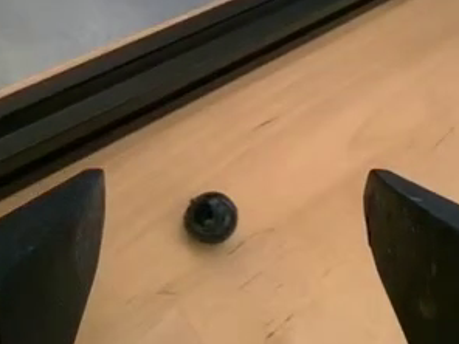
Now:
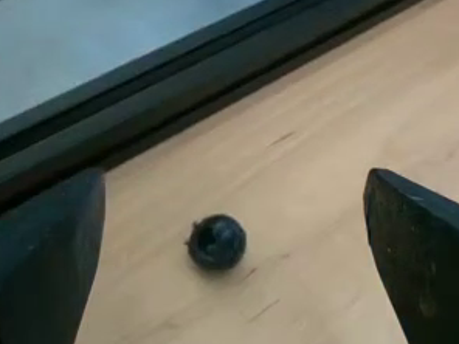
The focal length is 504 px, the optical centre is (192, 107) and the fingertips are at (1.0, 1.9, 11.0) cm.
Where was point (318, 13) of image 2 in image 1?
[300, 9]
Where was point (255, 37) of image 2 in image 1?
[243, 30]
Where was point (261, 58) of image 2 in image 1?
[246, 49]
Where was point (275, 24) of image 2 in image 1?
[262, 17]
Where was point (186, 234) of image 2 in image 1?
[182, 209]
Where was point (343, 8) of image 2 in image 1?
[318, 6]
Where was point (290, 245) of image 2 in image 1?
[274, 220]
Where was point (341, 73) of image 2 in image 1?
[315, 67]
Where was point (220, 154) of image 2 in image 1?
[207, 136]
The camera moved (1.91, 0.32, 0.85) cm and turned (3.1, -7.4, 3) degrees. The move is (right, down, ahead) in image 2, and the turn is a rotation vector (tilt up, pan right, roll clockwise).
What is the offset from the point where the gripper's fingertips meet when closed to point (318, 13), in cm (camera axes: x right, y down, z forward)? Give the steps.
Match in image 1: (300, 9)
Lens distortion: small
Without the rotation = (300, 9) rotated by (-3.1, 7.4, -3) degrees = (364, 27)
Shift in x = 364 - 318 = 46 px
Pixels from centre = 364 - 192 = 172 px
Depth = (focal length · move right - pixels from centre · move ahead) / shift = (504 · 1.91 - 172 · 0.85) / 46 = (962.64 - 146.2) / 46 = 816.44 / 46 = 17.7 cm
Right of the camera = (x - centre x) · depth / focal length = (318 - 192) · 17.7 / 504 = 4.4 cm
Down from the camera = (y - centre y) · depth / focal length = (13 - 107) · 17.7 / 504 = -3.3 cm
From the fingertips = (right, down, depth) - fingertips = (4.4, -3.3, 17.7) - (1.0, 1.9, 11.0) = (3.4, -5.2, 6.7) cm
Between the fingers? no
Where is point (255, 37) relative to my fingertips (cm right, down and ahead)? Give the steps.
Match in image 1: (243, 30)
Lens distortion: small
Without the rotation = (243, 30) rotated by (-3.1, 7.4, -3) degrees = (306, 52)
Shift in x = 306 - 255 = 51 px
Pixels from centre = 306 - 192 = 114 px
Depth = (focal length · move right - pixels from centre · move ahead) / shift = (504 · 1.91 - 114 · 0.85) / 51 = (962.64 - 96.9) / 51 = 865.74 / 51 = 17.0 cm
Right of the camera = (x - centre x) · depth / focal length = (255 - 192) · 17.0 / 504 = 2.1 cm
Down from the camera = (y - centre y) · depth / focal length = (37 - 107) · 17.0 / 504 = -2.4 cm
From the fingertips = (right, down, depth) - fingertips = (2.1, -2.4, 17.0) - (1.0, 1.9, 11.0) = (1.1, -4.3, 6.0) cm
Between the fingers? no
